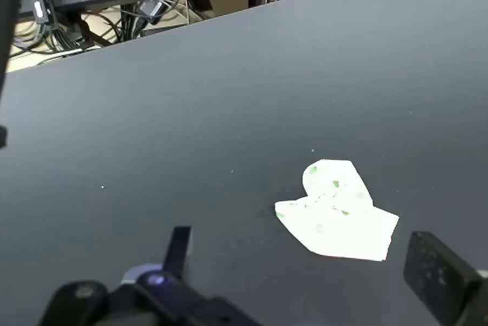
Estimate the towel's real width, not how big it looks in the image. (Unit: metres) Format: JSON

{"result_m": 0.122}

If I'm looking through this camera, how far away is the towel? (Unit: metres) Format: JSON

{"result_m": 0.598}

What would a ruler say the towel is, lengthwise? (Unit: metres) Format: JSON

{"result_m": 0.177}

